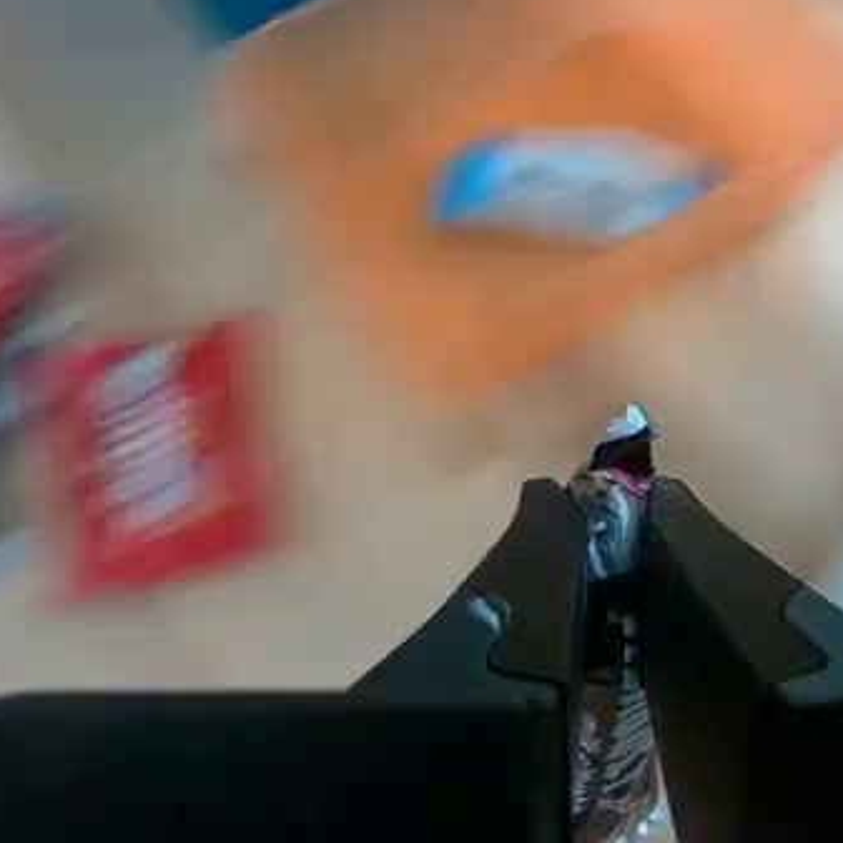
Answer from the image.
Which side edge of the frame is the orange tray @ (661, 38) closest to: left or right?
right
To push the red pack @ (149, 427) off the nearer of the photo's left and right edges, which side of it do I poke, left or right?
right
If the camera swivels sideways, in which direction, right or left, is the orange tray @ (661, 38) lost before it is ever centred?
left
